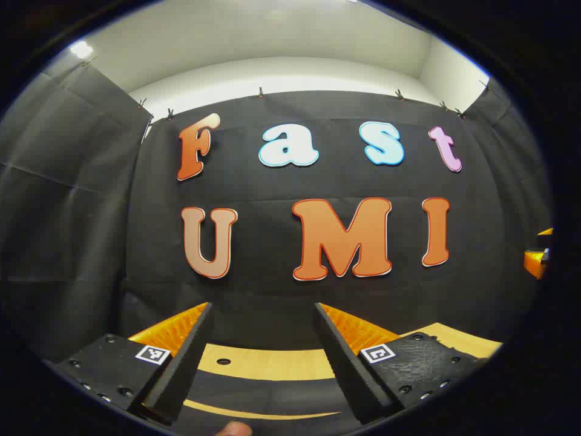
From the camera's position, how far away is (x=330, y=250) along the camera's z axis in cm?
68.1

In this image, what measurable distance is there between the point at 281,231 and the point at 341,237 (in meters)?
0.22

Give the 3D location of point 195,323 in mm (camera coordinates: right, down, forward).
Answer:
(-61, 80, 100)

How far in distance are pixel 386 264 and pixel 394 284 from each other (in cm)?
11.2

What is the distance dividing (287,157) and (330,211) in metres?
0.30

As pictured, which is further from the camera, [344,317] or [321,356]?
[321,356]

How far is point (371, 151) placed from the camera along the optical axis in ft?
2.44

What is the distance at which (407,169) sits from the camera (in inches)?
28.10

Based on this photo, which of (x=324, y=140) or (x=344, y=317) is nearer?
(x=344, y=317)

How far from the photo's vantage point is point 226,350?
2.109 feet

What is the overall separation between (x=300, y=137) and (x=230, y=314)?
2.948ft

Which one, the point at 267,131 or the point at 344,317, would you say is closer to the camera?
the point at 344,317

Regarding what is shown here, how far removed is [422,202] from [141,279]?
1.35 metres

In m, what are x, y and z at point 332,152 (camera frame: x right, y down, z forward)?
(0.179, -0.302, 0.741)

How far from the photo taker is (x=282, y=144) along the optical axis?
756mm

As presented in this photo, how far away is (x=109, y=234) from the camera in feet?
1.95

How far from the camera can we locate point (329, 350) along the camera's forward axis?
0.306ft

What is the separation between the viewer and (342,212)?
702mm

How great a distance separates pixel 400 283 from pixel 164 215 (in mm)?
1091

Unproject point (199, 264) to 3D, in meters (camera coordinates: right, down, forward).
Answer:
(-0.378, 0.226, 0.726)

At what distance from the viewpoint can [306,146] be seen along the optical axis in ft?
2.44
